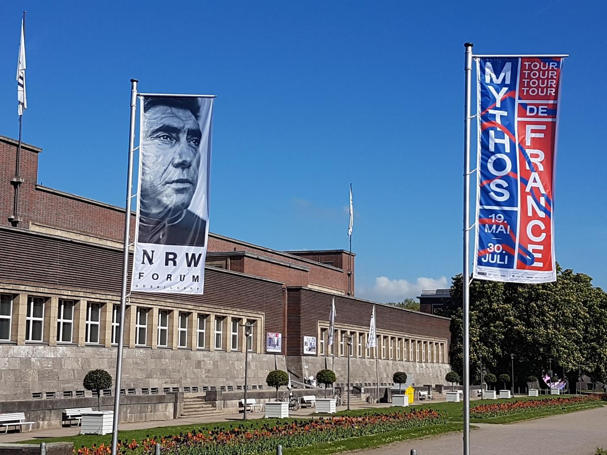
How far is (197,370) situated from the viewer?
43.0 meters

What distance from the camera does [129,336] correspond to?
1502 inches

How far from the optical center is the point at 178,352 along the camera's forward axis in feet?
137

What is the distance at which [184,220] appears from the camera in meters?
15.2

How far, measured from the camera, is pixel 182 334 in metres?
43.0

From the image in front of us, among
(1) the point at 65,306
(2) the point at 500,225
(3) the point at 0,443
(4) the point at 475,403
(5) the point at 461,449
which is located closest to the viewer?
(2) the point at 500,225

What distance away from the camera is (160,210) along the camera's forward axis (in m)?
15.3

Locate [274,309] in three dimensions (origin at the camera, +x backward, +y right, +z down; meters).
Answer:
(-52.56, -1.95, 5.47)

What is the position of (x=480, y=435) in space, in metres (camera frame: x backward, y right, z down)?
(-29.30, 6.57, 7.72)

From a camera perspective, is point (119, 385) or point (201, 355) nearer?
point (119, 385)

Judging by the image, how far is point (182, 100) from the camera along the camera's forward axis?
15688mm

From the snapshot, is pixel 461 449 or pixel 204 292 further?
pixel 204 292

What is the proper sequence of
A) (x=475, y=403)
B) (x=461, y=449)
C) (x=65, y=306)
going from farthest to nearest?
1. (x=475, y=403)
2. (x=65, y=306)
3. (x=461, y=449)

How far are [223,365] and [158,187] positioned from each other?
31.4m

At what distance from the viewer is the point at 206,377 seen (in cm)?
4366

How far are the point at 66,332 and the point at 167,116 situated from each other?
21360 mm

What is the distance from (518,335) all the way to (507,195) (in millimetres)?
68636

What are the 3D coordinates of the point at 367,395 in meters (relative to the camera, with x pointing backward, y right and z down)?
(-54.59, 4.42, 11.64)

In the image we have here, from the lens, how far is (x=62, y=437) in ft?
79.3

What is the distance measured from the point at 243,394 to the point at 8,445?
88.6ft

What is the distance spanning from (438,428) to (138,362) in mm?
15359

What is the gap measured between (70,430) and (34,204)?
16235mm

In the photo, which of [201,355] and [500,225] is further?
[201,355]
